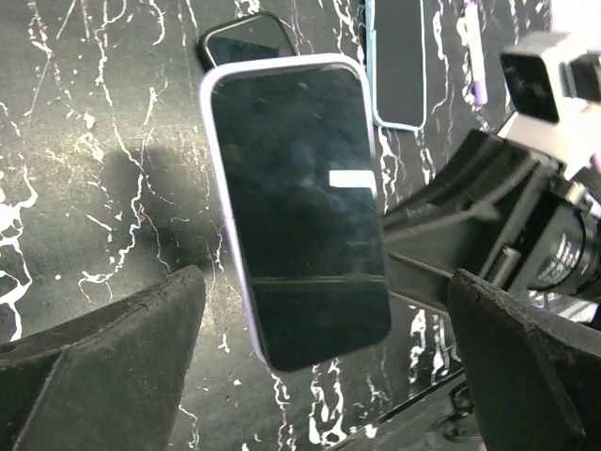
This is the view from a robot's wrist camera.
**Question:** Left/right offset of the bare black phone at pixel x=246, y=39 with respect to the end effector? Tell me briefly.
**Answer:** Close to 6.4 centimeters to the left.

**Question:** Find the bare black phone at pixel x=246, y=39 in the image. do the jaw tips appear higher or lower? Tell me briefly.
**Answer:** The jaw tips are lower in the image.

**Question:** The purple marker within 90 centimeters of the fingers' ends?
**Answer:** yes

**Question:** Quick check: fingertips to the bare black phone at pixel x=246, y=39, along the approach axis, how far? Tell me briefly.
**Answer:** Around 23.0 centimeters to go.

